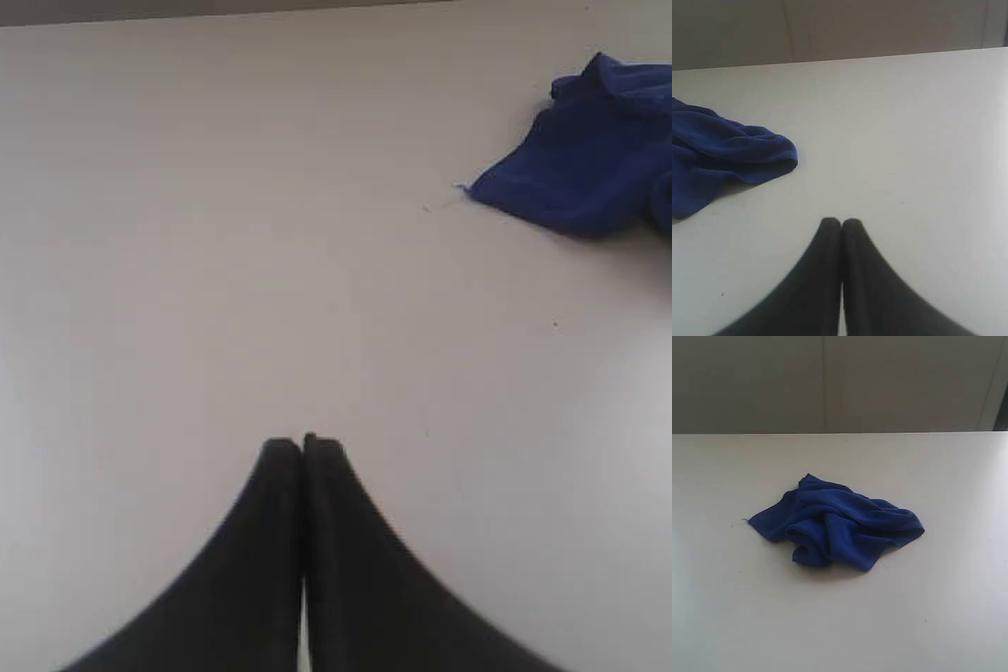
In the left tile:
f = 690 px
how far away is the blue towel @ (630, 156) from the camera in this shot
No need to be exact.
Maybe 409 mm.
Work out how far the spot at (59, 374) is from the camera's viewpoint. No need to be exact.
Its depth is about 291 mm.
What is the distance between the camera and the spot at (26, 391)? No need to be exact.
Roughly 282 mm from the viewpoint.
